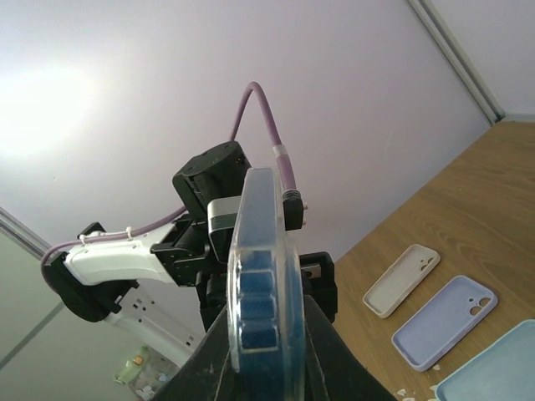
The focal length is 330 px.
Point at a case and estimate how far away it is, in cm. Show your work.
Location: (448, 317)
Opposite edges: (404, 358), (482, 285)
Apparent size = sqrt((482 - 404)^2 + (358 - 285)^2) = 107 px
Real size: about 15.3 cm
Distance from the camera = focal length * real size / apparent size = 330 * 15.3 / 107 = 47.2 cm
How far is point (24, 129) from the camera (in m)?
0.73
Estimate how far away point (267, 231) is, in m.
0.07
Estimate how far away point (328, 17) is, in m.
0.70
